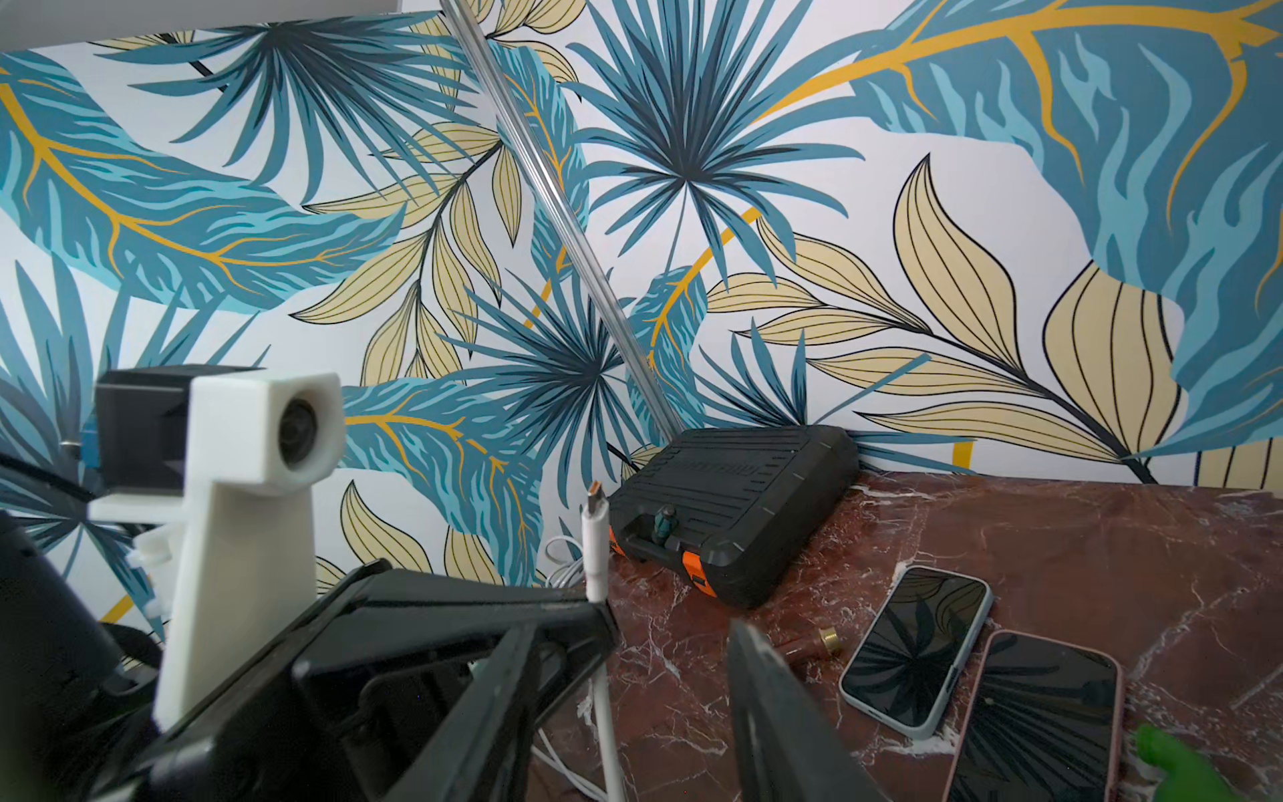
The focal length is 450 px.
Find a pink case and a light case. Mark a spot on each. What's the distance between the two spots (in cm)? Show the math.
Pink case: at (1034, 723), depth ≈ 30.4 cm
Light case: at (915, 646), depth ≈ 38.6 cm
Difference across the image ≈ 2.8 cm
Depth difference = 38.6 - 30.4 = 8.2 cm
Straight-line distance = √(difference across the image² + depth difference²) = √(2.8² + 8.2²) = 8.7 cm
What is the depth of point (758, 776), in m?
0.081
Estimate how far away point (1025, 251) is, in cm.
42.0
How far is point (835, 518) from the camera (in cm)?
58.7
